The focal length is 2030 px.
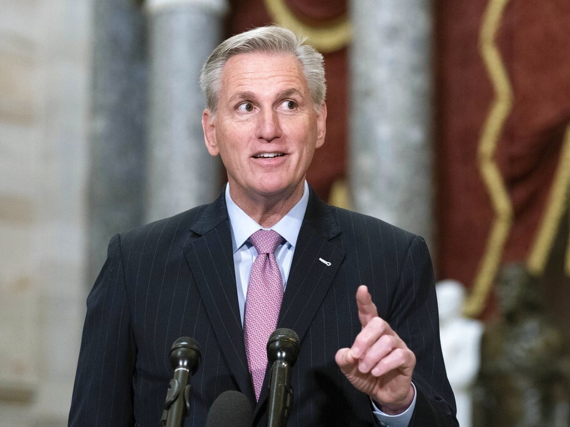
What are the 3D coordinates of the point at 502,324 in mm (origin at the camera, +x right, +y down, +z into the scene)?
(1183, 604, 11068)

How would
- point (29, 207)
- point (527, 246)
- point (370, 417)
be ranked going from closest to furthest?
point (370, 417) < point (527, 246) < point (29, 207)

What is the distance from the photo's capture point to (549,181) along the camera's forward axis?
39.8 ft

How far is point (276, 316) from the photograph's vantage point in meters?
3.89

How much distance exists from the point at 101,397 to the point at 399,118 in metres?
8.51

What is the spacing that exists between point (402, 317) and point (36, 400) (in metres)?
10.8

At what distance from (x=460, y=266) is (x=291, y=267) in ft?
29.2

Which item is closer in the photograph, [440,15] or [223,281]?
[223,281]

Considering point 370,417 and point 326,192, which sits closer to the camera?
point 370,417

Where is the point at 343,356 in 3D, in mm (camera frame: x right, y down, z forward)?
(91, 221, 3149)

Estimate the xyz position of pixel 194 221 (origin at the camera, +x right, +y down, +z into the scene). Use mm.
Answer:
(-190, 16, 4273)

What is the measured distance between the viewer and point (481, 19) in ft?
41.9

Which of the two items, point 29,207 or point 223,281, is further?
point 29,207

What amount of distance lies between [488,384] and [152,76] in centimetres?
442

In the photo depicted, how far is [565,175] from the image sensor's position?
11953 millimetres

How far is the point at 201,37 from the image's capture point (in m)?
14.2

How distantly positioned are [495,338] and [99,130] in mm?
4682

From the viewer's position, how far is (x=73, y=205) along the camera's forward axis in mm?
15118

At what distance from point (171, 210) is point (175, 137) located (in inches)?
21.1

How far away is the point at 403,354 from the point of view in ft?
10.4

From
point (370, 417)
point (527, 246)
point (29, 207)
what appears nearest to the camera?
point (370, 417)

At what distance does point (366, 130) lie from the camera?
1234cm

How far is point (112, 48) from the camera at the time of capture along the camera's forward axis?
15.0 meters
